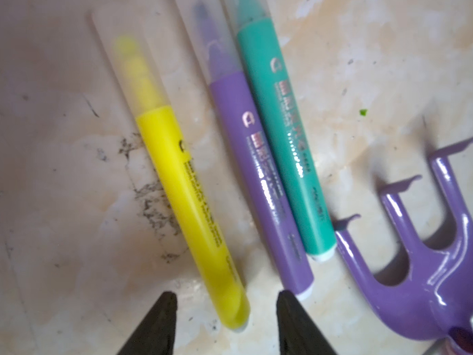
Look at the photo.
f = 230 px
depth of the yellow pen seen at (120,34) The yellow pen seen at (120,34) appears at a camera distance of 3.5 inches.
Quick check: the yellow pen seen at (120,34) wider than 1 inch? no
